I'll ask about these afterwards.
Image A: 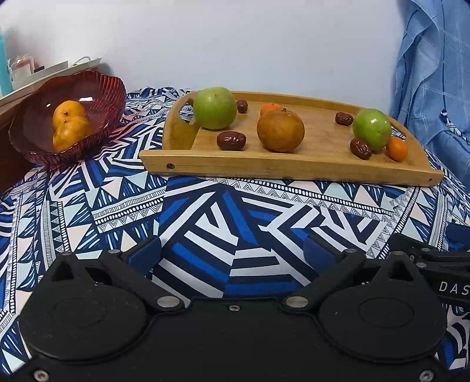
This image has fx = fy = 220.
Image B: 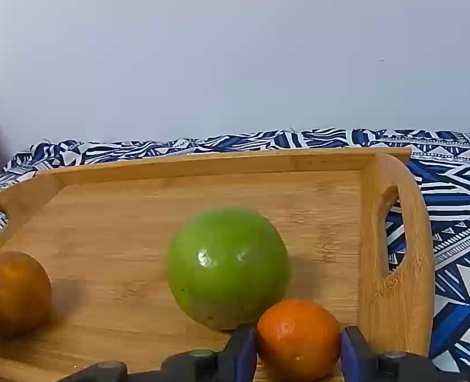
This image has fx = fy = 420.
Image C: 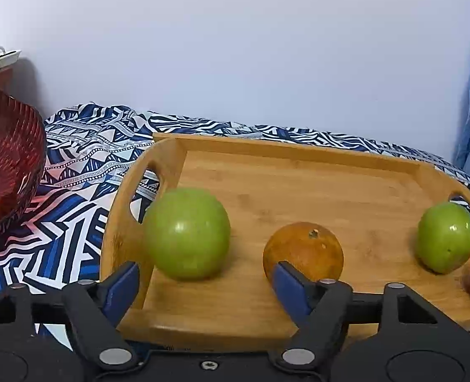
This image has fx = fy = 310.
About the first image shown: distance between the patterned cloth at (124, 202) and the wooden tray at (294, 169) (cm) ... 17
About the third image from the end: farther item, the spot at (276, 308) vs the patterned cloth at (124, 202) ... patterned cloth at (124, 202)
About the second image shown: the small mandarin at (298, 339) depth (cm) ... 13
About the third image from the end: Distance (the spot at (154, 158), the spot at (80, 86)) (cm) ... 29
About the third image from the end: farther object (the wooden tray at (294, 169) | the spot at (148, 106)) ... spot at (148, 106)
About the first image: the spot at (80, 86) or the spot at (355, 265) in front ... spot at (355, 265)
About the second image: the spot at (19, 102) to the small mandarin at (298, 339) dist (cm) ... 70
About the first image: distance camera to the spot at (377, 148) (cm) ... 24
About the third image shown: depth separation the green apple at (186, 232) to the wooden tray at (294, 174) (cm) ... 16
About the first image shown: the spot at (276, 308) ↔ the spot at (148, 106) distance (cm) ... 46
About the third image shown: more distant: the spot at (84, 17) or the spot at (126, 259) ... spot at (84, 17)
